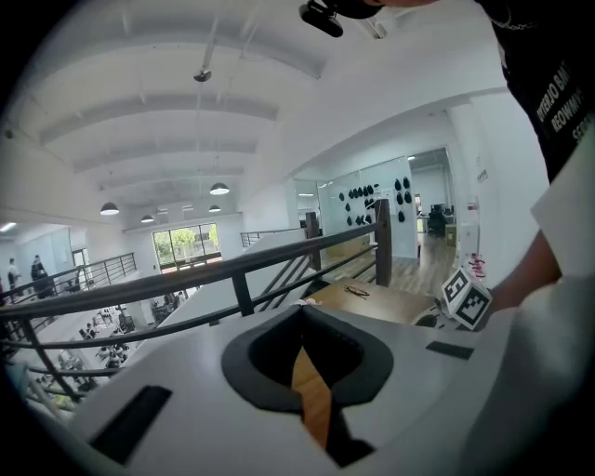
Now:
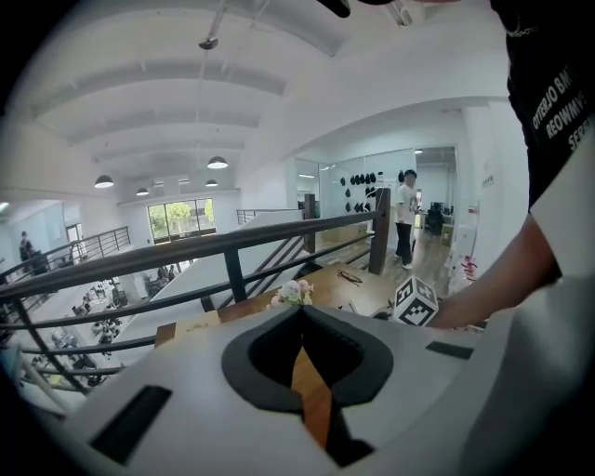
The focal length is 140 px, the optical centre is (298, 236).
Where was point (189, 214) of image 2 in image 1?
[193, 239]
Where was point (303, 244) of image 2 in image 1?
[309, 263]
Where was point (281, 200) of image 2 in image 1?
[283, 220]
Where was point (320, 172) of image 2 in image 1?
[318, 190]
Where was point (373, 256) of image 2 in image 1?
[378, 267]
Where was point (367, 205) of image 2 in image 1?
[368, 217]
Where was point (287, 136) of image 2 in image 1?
[284, 158]
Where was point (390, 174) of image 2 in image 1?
[386, 184]
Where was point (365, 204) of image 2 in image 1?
[366, 216]
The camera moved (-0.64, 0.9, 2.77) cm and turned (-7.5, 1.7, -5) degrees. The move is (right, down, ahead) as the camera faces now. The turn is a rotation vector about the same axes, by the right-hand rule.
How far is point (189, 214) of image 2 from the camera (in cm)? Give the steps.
In image 1: (193, 239)
Lens distortion: too large to triangulate
Estimated depth ≈ 518.3 cm
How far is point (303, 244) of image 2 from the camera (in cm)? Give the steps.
In image 1: (309, 263)
Lens distortion: small
Without the rotation = (309, 263) rotated by (7.5, -1.7, 5) degrees = (303, 245)
Parallax in y = 245 − 244 = 1 px, too small to triangulate
Estimated depth ≈ 272.4 cm
